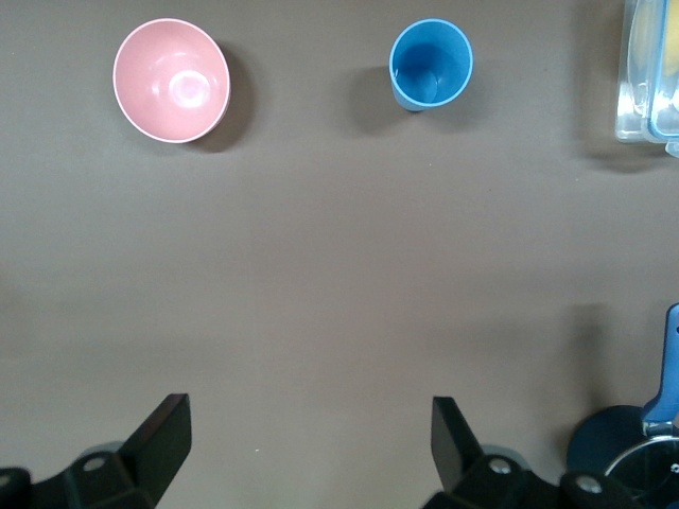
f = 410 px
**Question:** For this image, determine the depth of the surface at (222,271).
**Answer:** approx. 56.0 centimetres

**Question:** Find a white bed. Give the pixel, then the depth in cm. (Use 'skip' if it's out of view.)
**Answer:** skip

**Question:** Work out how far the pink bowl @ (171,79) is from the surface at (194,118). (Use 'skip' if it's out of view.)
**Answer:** approx. 5.5 centimetres

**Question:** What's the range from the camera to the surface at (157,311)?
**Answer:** approx. 57.3 centimetres

